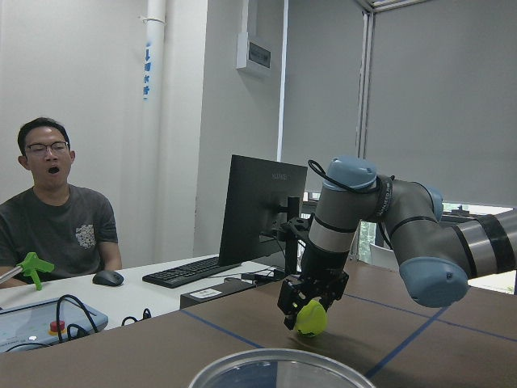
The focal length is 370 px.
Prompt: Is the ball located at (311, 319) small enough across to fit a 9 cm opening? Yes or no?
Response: Yes

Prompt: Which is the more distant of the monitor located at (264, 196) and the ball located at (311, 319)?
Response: The monitor

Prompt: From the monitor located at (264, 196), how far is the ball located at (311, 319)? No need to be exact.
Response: Roughly 57 cm

